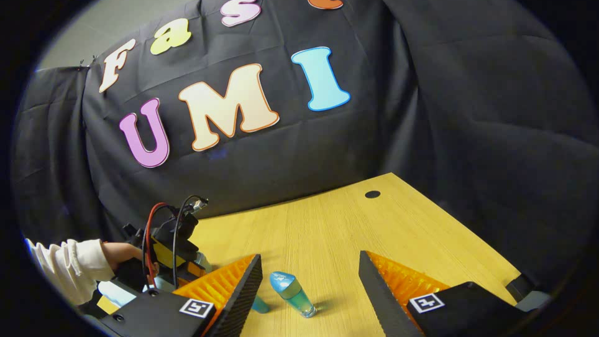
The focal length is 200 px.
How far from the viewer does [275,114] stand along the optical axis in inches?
28.46

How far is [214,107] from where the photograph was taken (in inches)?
27.65

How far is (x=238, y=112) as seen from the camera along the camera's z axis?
714 millimetres

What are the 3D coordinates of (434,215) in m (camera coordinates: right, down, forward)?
(0.360, 0.142, 0.435)

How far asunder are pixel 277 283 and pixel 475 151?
81.8cm

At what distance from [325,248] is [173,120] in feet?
2.56

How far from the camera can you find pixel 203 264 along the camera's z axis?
41.3 centimetres

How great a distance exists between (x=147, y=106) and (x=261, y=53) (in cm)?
55.5

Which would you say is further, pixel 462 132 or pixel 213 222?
pixel 213 222

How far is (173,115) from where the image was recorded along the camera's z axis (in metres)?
0.69

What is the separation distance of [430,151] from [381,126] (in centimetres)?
29.4

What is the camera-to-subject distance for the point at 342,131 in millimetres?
744

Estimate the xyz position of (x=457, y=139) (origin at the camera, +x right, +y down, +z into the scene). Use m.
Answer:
(0.641, -0.138, 0.626)

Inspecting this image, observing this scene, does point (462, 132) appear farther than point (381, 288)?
Yes

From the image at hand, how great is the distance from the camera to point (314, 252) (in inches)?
18.32

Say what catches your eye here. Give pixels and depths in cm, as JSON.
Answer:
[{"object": "tube", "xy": [260, 304], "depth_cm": 27.3}]

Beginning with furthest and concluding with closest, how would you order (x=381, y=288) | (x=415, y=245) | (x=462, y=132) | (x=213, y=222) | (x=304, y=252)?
(x=213, y=222), (x=462, y=132), (x=304, y=252), (x=415, y=245), (x=381, y=288)

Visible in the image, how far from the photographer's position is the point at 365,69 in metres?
0.69
